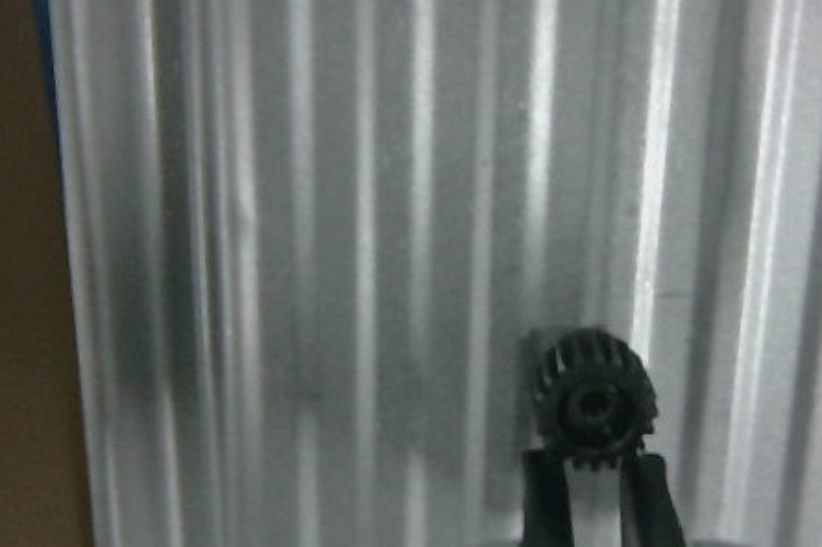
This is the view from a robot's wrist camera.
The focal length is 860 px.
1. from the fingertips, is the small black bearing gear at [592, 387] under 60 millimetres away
yes
